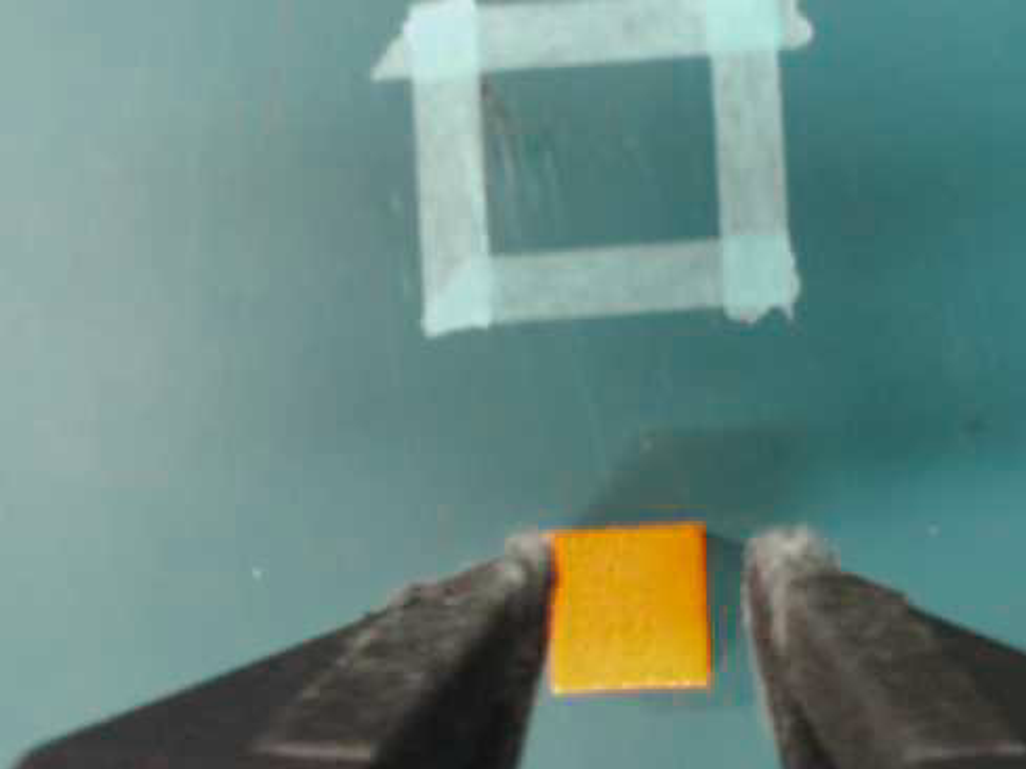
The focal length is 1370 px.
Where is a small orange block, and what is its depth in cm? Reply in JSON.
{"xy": [629, 606], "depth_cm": 20.8}
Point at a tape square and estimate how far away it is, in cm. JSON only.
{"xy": [608, 171], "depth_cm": 24.4}
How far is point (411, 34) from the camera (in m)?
0.247
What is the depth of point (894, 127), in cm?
24.4
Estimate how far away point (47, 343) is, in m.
0.243
